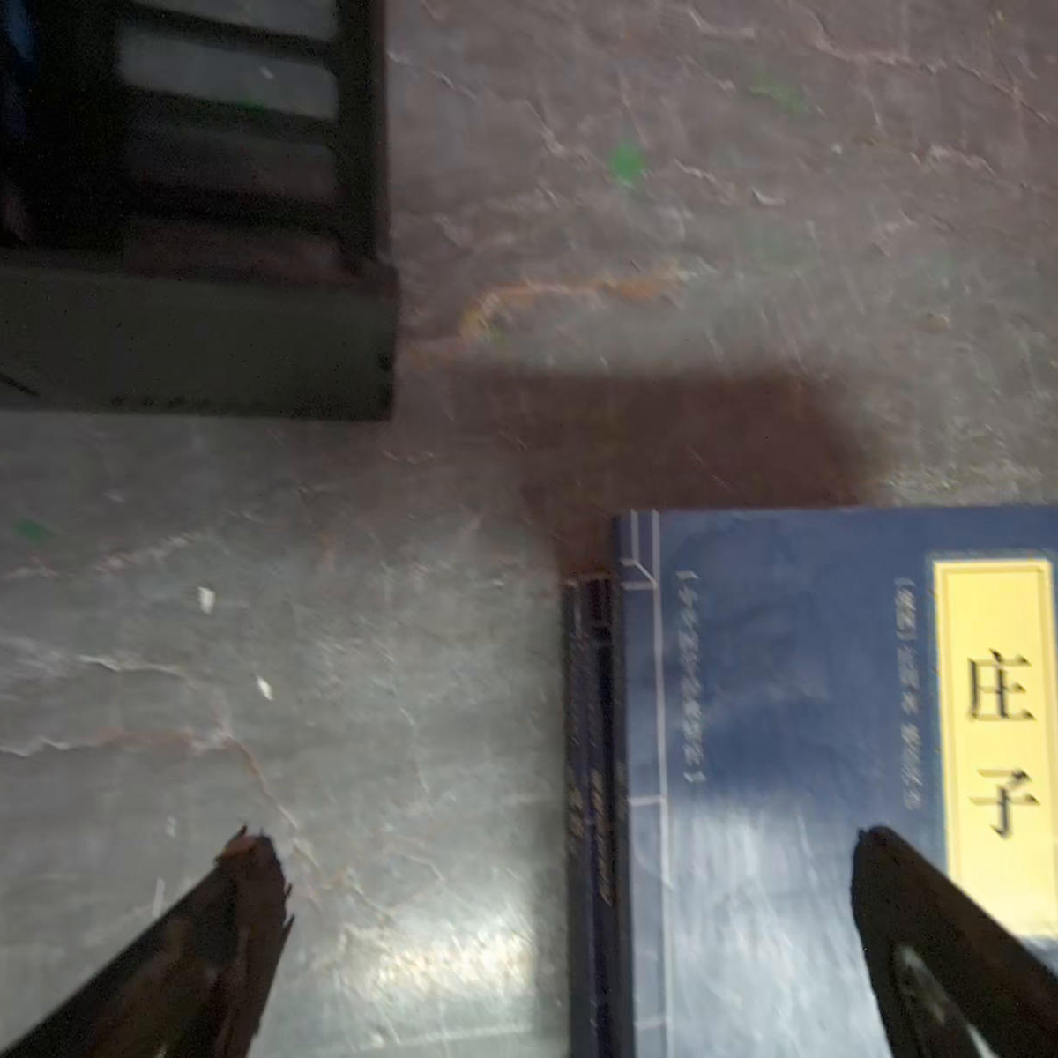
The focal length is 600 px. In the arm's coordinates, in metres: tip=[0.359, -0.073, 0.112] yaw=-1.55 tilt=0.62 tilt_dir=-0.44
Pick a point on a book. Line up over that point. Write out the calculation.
Book: at (867, 663)
Spot straight below the gripper: (475, 717)
Offset right in the picture ~ 0.098 m
Offset up in the picture ~ 0.020 m
Picture right, in the arm's axes = (cos(yaw), sin(yaw)) = (cos(-1.55), sin(-1.55)) = (0.021, -1.000)
Picture up, in the arm's axes = (-sin(yaw), cos(yaw)) = (1.000, 0.021)
Move = offset right * picture right + offset up * picture up = 0.098 * (0.021, -1.000) + 0.020 * (1.000, 0.021) = (0.022, -0.098) m
New position = tip + move = (0.359, -0.073) + (0.022, -0.098) = (0.381, -0.171) m
Distance to move = sqrt(0.022**2 + (-0.098)**2) = 0.100 m
Lined up already (within 0.02 m)? 0.100 >= 0.02, so no
